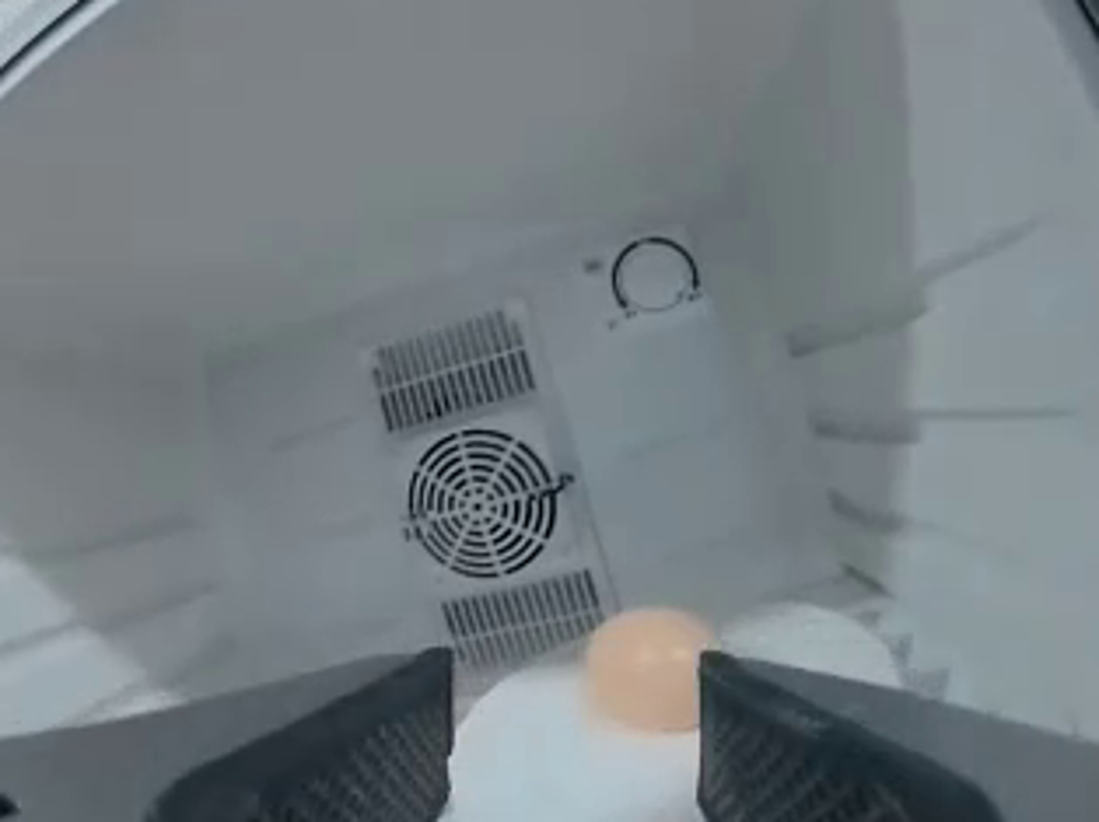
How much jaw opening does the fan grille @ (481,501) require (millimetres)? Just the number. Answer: 83
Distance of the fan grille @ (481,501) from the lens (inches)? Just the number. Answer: 10.8
